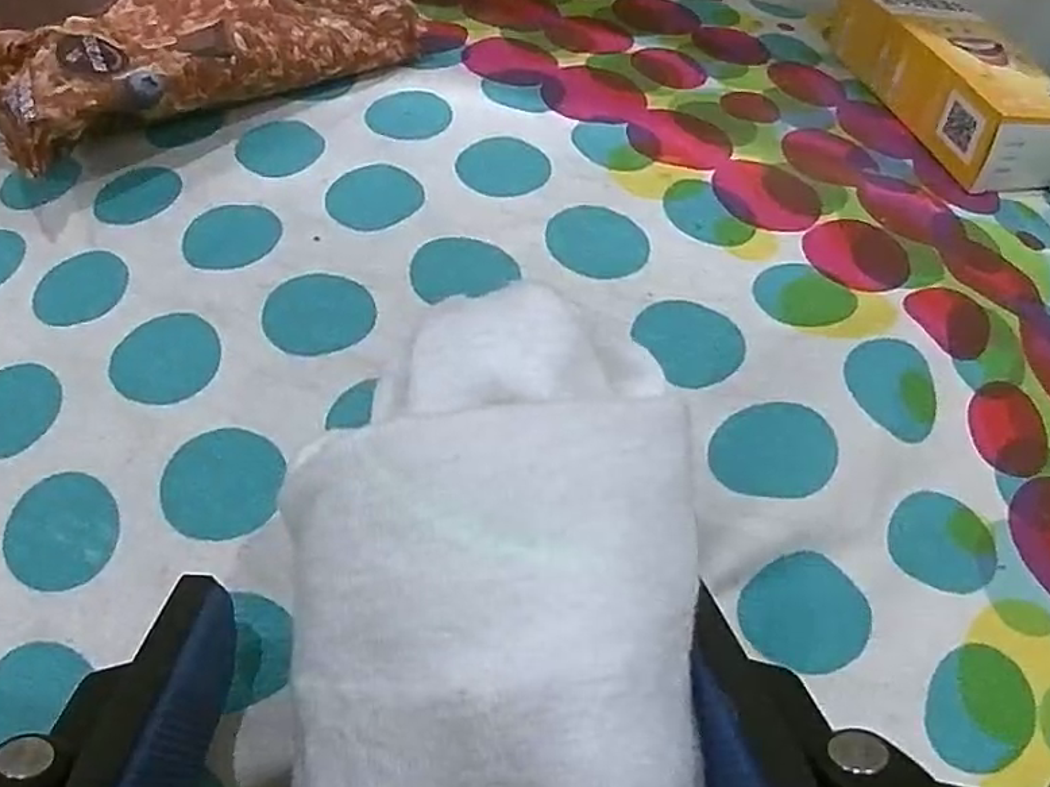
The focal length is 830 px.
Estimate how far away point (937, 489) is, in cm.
14.2
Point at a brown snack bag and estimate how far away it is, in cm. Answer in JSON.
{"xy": [181, 18], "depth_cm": 20.8}
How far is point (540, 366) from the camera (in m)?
0.096
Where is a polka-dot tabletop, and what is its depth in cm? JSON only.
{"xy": [114, 355], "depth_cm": 16.7}
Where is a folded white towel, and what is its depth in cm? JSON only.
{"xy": [493, 612], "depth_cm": 8.5}
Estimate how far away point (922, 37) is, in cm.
21.0
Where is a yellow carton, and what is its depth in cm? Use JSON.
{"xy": [952, 99], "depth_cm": 20.3}
